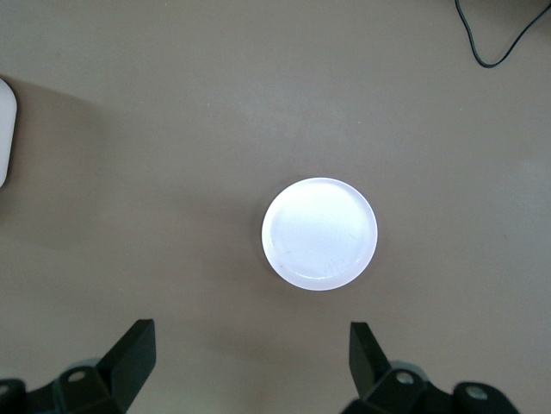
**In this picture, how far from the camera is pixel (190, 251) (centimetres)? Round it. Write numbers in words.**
Fifty-six centimetres.

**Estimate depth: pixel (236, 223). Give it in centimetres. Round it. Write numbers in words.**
Fifty-five centimetres.

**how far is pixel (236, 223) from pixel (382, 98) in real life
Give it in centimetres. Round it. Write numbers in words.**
Thirty-one centimetres.

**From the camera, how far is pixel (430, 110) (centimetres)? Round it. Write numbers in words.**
Fifty-two centimetres.

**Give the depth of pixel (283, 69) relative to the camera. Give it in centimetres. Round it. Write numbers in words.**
Fifty-two centimetres.

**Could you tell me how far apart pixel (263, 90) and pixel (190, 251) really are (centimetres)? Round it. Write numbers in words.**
Twenty-nine centimetres.

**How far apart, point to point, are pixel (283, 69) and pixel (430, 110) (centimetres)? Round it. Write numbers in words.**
Twenty-four centimetres.

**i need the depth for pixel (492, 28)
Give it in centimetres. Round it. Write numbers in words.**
Fifty centimetres.

